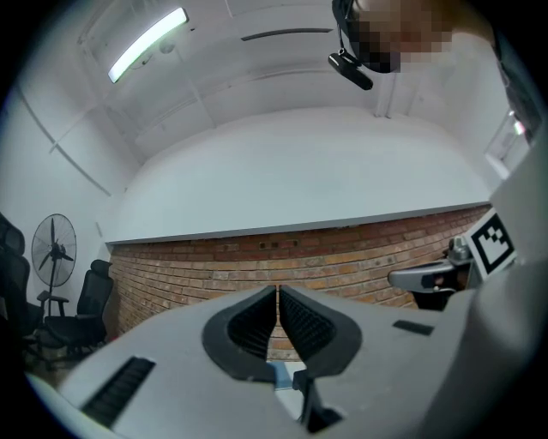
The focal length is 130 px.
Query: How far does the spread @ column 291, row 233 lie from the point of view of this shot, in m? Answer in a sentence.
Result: I can't spot any spread.
